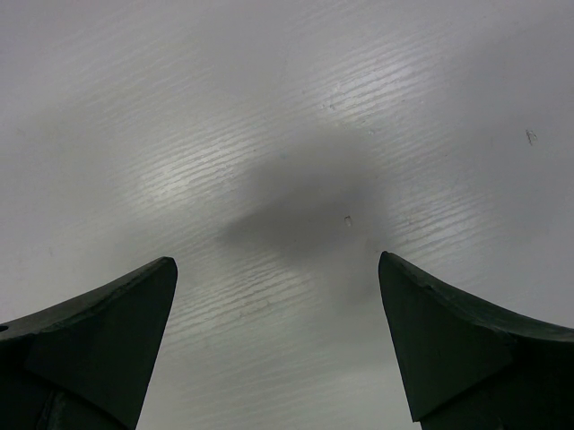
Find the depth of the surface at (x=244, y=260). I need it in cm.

18.7 cm

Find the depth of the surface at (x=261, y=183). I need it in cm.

17.7 cm

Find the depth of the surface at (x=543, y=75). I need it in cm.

15.5 cm

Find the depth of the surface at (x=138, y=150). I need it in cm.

17.8 cm

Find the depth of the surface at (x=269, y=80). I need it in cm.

16.5 cm

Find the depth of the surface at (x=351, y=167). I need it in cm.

17.1 cm

